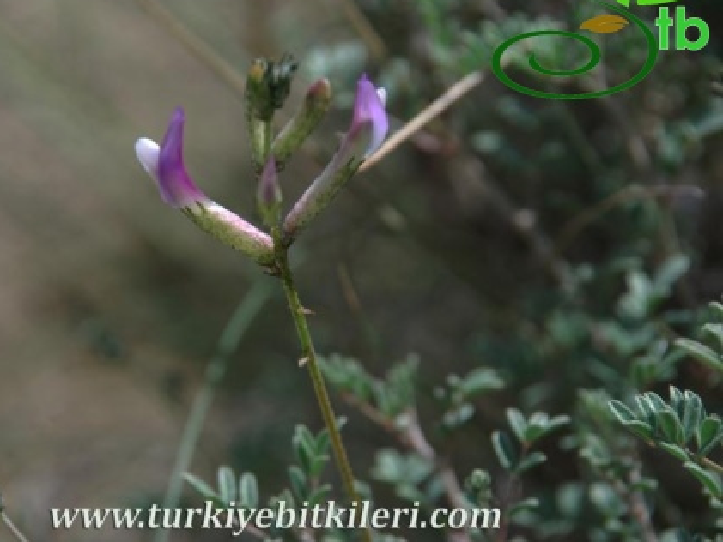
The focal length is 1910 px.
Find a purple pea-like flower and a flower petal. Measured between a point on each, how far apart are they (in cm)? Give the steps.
Purple pea-like flower: at (344, 156), depth: about 23.5 cm
Flower petal: at (176, 167), depth: about 23.2 cm
Gap across the image: about 2.1 cm
Depth gap = 23.5 - 23.2 = 0.3 cm
Total distance = sqrt(gap across the image^2 + depth gap^2) = sqrt(2.1^2 + 0.3^2) = 2.1 cm
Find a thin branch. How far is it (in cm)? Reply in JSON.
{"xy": [426, 115], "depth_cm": 29.8}
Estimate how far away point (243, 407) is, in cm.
39.4
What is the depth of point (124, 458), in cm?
37.6
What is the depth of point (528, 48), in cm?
30.0
